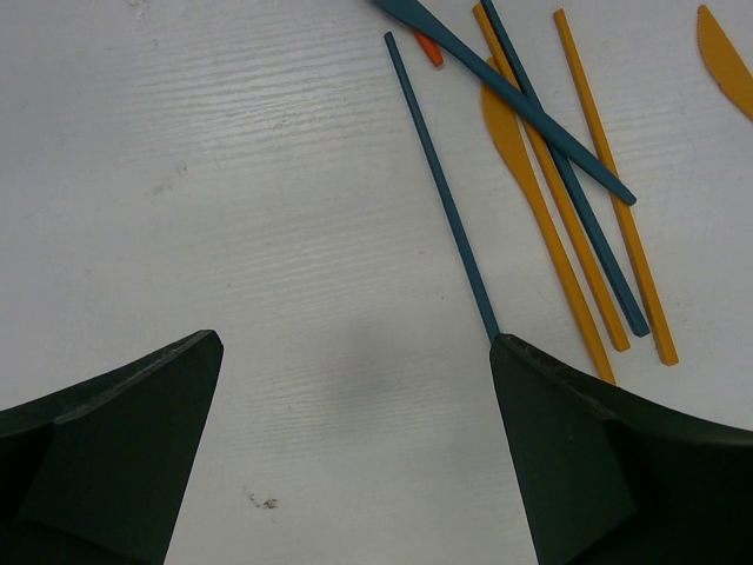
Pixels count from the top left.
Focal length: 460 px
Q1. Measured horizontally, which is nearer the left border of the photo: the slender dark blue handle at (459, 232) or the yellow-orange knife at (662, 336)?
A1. The slender dark blue handle

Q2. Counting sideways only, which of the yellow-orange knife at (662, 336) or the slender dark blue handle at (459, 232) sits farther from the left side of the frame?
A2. The yellow-orange knife

